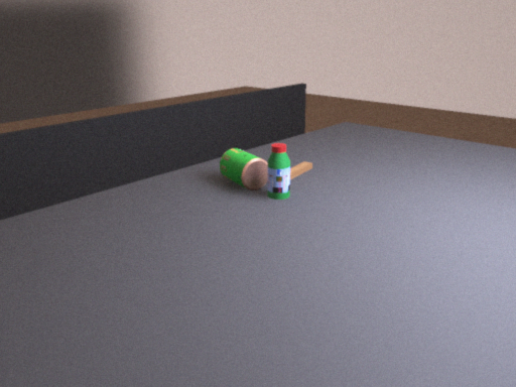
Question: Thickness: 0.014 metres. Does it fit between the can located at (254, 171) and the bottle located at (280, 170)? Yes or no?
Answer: yes

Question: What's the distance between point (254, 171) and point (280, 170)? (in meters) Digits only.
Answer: 0.078

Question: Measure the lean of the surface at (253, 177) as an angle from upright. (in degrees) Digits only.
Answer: 0

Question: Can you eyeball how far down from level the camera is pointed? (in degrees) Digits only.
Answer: 20

